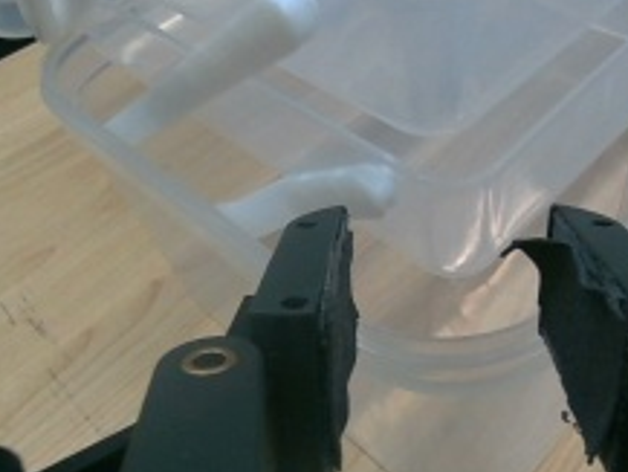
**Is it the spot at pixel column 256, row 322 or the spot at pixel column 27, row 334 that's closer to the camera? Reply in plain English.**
In the depth comparison of the spot at pixel column 256, row 322 and the spot at pixel column 27, row 334, the closer one is the spot at pixel column 256, row 322.

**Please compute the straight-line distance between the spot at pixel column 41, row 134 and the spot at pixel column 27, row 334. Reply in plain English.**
The distance of the spot at pixel column 41, row 134 from the spot at pixel column 27, row 334 is about 0.14 metres.

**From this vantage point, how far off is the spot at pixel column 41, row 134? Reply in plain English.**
The camera sees the spot at pixel column 41, row 134 at a depth of 0.38 metres.

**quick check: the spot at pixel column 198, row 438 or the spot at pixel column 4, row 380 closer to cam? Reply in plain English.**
Of the two, the spot at pixel column 198, row 438 and the spot at pixel column 4, row 380, the one nearest the camera is the spot at pixel column 198, row 438.

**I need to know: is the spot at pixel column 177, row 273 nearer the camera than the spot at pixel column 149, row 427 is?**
no

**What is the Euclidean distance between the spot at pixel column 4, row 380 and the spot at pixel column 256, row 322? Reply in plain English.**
The distance from the spot at pixel column 4, row 380 to the spot at pixel column 256, row 322 is 0.22 metres.

